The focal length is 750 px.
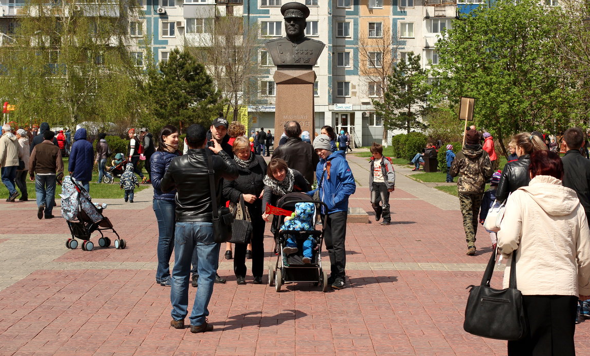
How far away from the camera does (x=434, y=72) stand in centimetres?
3720

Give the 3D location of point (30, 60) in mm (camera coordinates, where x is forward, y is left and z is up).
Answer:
(36250, 12739, 5666)

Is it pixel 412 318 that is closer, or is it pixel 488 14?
pixel 412 318

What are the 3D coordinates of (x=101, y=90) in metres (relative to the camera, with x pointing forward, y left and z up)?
(36.47, 9.36, 4.23)

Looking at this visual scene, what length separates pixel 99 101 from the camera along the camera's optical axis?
120 feet

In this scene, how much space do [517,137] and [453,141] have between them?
34.3 metres

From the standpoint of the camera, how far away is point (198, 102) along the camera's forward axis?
151 feet

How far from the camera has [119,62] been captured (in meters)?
37.2

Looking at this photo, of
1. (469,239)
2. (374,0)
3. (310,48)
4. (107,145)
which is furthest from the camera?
(374,0)

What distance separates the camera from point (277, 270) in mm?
8112

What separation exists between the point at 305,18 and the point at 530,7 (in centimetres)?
2114

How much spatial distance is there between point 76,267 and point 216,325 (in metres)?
3.47

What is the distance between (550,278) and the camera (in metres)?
4.36

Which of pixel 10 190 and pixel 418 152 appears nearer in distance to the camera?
pixel 10 190

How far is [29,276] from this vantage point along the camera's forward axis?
347 inches

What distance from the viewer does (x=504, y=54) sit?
34165 mm

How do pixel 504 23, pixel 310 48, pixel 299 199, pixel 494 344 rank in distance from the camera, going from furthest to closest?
pixel 504 23 → pixel 310 48 → pixel 299 199 → pixel 494 344

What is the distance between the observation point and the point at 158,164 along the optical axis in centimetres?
809

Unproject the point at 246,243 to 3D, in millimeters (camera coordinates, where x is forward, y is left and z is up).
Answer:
(7948, 514, -695)

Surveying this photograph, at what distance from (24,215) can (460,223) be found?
874 cm

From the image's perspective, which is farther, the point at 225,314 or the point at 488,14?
the point at 488,14

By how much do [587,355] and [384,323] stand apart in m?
1.73

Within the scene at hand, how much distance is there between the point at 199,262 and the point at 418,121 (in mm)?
54048
